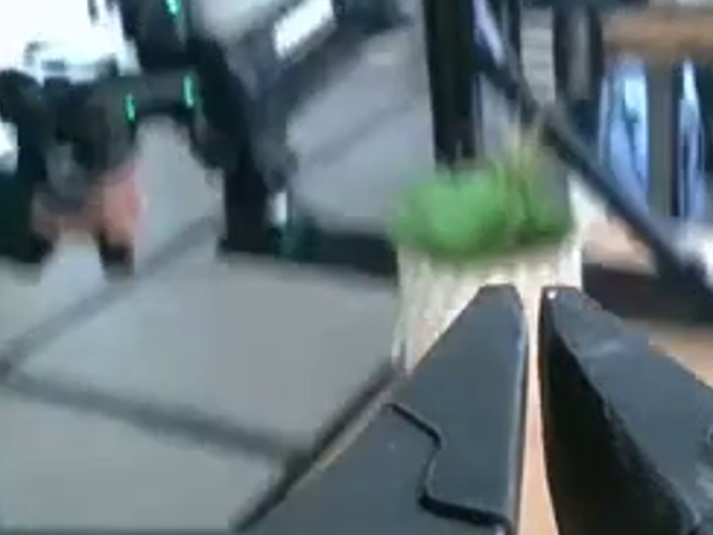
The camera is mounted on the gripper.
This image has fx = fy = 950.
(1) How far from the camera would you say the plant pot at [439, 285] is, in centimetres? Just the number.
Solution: 66.0
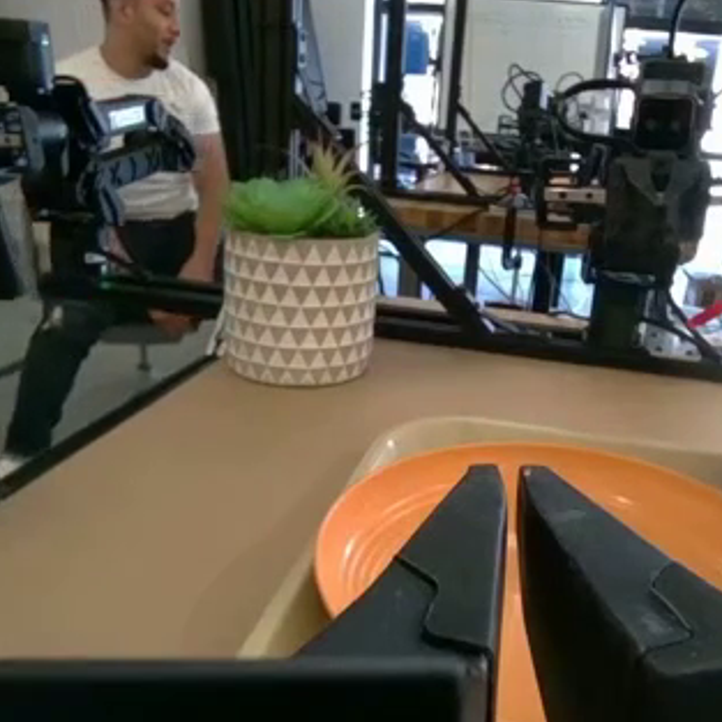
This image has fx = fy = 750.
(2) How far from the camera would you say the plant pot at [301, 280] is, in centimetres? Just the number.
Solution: 62.1
